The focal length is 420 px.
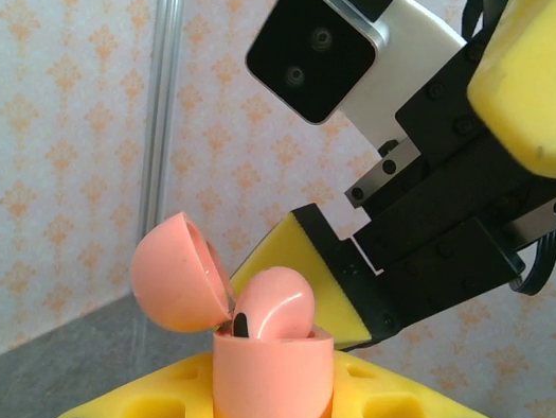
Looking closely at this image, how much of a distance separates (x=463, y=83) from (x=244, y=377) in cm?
11.1

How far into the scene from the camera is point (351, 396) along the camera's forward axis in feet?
0.22

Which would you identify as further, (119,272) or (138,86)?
(119,272)

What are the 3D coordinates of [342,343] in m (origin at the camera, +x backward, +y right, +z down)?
(-0.148, 0.023, 0.048)

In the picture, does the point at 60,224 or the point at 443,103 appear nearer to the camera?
the point at 443,103

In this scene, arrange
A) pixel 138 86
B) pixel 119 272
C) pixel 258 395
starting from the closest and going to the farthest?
pixel 258 395, pixel 138 86, pixel 119 272

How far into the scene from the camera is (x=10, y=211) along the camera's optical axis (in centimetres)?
58.8

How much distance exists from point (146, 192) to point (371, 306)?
0.74m

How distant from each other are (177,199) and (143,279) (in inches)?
31.42

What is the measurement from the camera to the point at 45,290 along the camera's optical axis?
0.68 meters

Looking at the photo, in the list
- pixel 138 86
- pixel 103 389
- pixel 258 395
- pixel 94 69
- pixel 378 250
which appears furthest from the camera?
pixel 138 86

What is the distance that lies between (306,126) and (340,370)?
2.178ft

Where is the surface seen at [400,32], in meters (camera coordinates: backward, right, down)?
(-0.151, 0.044, -0.063)

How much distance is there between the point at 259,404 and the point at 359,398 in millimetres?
17

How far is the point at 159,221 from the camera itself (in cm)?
85.7

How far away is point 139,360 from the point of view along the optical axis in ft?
2.09

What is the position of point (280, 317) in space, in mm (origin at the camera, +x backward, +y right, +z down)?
(-70, 0, 18)

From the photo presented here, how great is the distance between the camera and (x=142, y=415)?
65 millimetres

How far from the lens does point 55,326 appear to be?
704 mm

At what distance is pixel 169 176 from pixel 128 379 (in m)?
0.40

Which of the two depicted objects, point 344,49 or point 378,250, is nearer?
point 344,49

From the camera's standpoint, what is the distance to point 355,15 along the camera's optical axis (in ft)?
0.48

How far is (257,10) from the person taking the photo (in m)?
0.72
